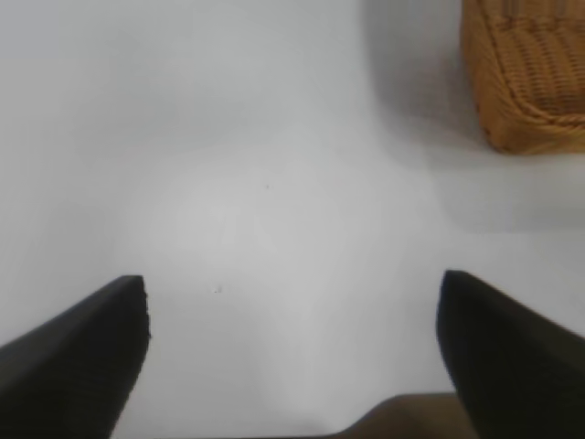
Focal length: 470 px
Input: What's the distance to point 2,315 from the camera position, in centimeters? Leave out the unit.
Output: 34.0
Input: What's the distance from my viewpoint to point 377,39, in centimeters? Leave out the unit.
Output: 45.5
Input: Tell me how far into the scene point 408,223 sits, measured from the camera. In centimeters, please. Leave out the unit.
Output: 38.1
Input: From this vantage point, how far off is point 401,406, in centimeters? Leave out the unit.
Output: 32.7
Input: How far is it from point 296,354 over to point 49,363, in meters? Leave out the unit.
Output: 0.274
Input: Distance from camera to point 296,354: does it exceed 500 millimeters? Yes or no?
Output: no
